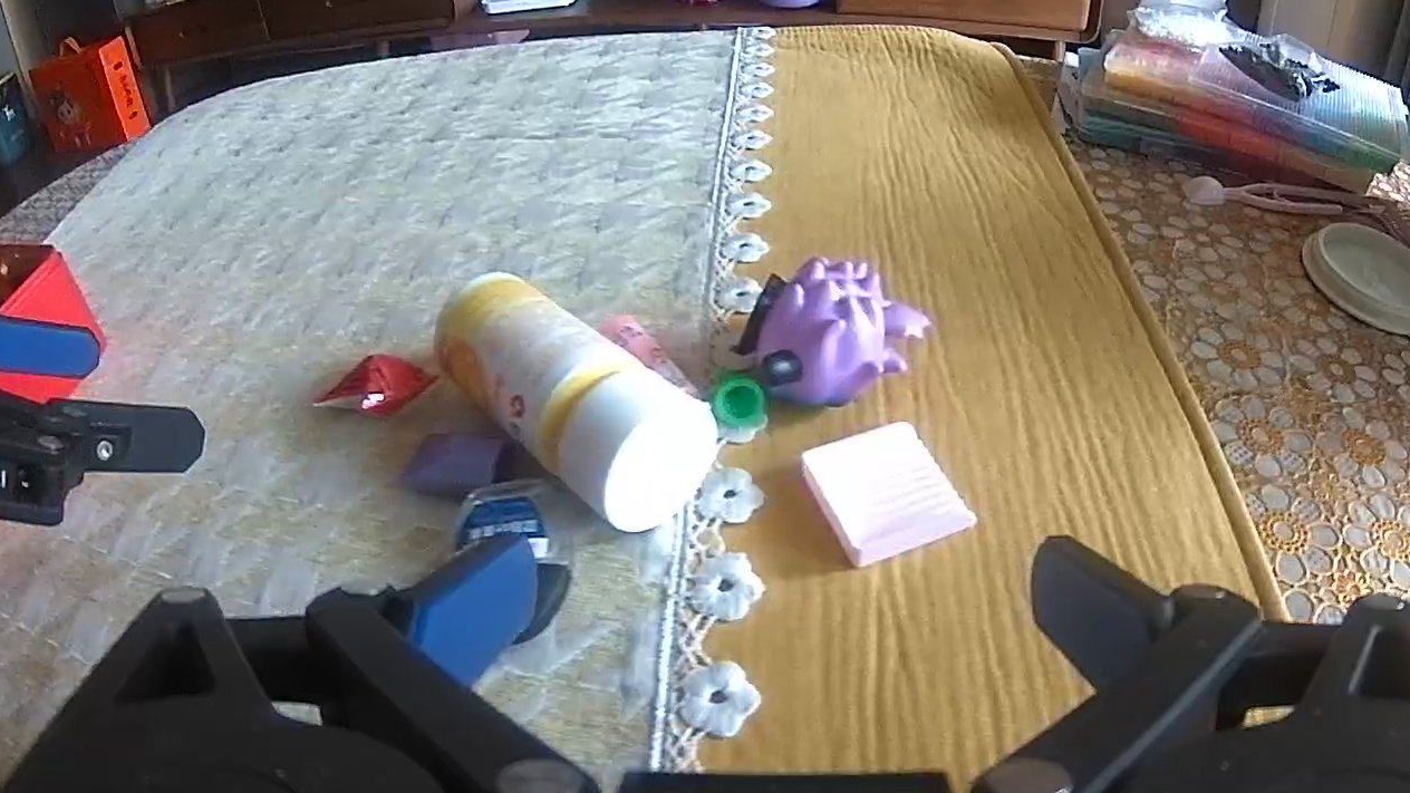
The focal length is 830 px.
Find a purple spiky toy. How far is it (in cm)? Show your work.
Pixel: (820, 330)
Edge pixels: (774, 394), (879, 277)
Apparent size = sqrt((879 - 774)^2 + (394 - 277)^2) = 157 px
True size ≈ 5.3 cm
Depth = focal length * true size / apparent size = 830 * 5.3 / 157 = 28.0 cm
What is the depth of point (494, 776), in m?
0.055
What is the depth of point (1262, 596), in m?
0.225
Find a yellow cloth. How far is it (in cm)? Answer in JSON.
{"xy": [914, 154], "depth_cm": 43.8}
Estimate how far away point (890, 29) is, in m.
0.571
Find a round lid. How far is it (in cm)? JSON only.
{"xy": [1372, 276], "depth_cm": 34.7}
